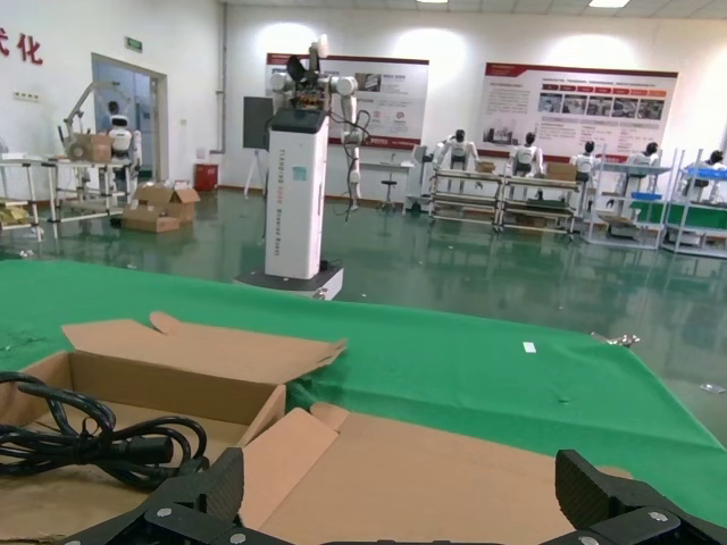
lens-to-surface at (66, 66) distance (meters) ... 4.86
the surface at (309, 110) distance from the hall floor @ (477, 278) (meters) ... 2.11
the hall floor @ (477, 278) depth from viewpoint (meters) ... 3.90
